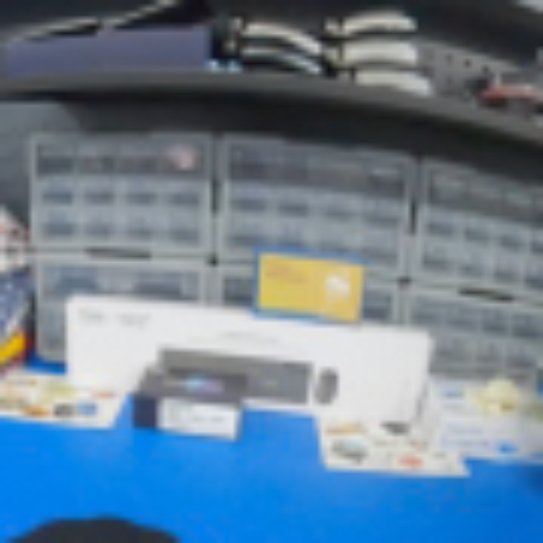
How far does the camera sit from point (202,479)? No need to be exact.
58 cm
camera to point (437,503) distance pls
No need to be exact.
58 cm
Work out how far point (99,69) is from the camera's viewpoint. No need to be exact.
59 cm
Distance, point (105,135) to point (383,298)? No need to be exact.
47 cm
Range to point (383,298)? No need to be exact.
79 cm
From this vantage point, how far off is point (51,45)? No need to be exact.
65 cm
